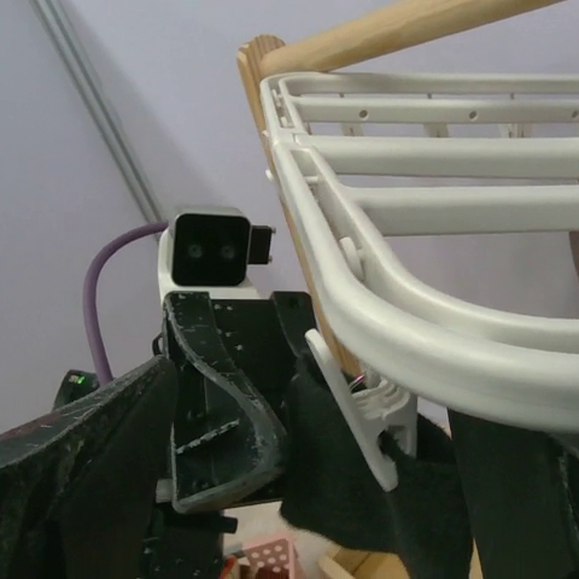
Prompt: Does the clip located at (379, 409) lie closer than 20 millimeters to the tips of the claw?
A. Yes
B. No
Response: B

